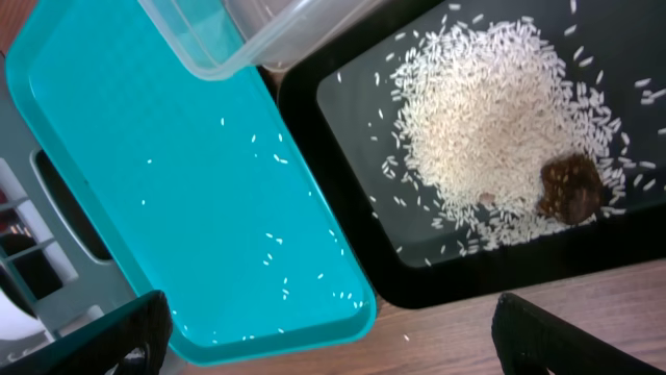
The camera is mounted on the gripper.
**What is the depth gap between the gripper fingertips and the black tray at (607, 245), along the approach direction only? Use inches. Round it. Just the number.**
4

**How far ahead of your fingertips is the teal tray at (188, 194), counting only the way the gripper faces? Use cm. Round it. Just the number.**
23

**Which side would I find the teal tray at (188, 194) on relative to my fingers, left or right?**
left

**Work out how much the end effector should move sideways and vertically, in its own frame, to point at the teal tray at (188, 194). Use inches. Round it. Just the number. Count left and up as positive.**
(6, -3)

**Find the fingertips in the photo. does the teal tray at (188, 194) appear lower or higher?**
higher

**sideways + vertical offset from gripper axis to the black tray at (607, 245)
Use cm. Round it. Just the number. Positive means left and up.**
(-17, -5)

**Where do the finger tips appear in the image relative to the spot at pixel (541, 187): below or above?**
below

